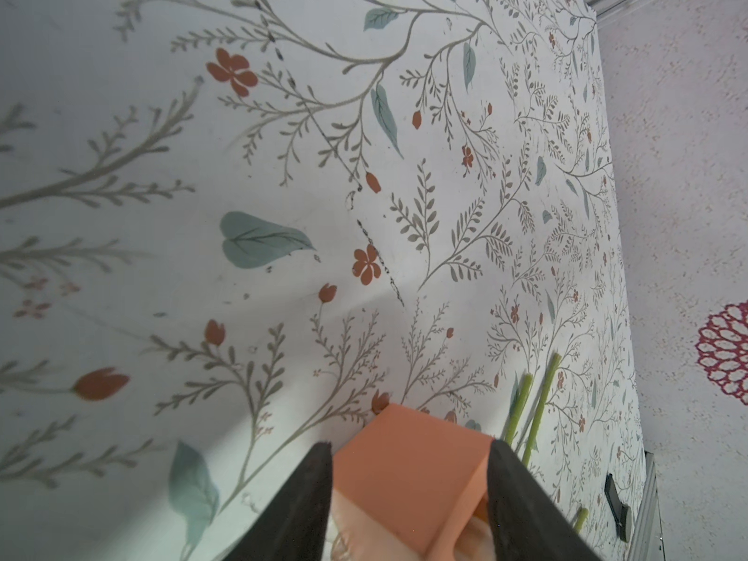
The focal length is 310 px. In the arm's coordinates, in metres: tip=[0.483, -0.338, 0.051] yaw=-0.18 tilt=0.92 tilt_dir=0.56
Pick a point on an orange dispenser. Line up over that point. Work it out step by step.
Orange dispenser: at (425, 514)
Where the gripper would land: (340, 421)
Error right in the image ≈ -0.002 m
Error up in the image ≈ -0.013 m
Image right, in the arm's axes = (cos(yaw), sin(yaw)) = (cos(-0.18), sin(-0.18)) = (0.984, -0.179)
Image up, in the arm's axes = (-sin(yaw), cos(yaw)) = (0.179, 0.984)
Move = error right × image right + error up × image up = -0.002 × (0.984, -0.179) + (-0.013) × (0.179, 0.984) = (-0.004, -0.012) m
New position = tip + move = (0.483, -0.338) + (-0.004, -0.012) = (0.479, -0.350) m
Distance to move = √((-0.004)² + (-0.012)²) = 0.013 m
Lined up before the move (within 0.02 m)? 0.013 < 0.02, so yes
